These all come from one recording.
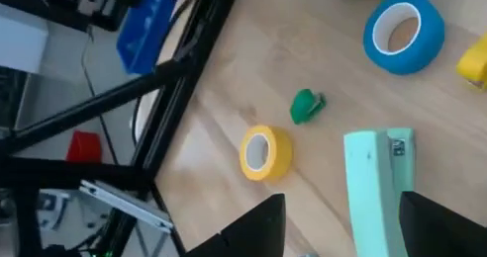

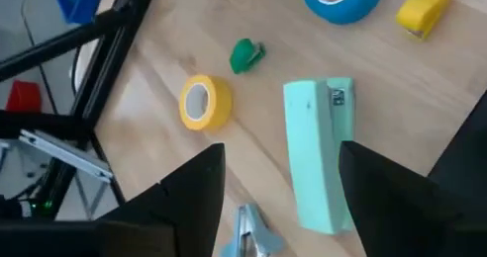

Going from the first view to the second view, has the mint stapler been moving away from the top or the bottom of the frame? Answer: the bottom
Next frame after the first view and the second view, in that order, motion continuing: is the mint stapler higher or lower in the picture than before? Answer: higher
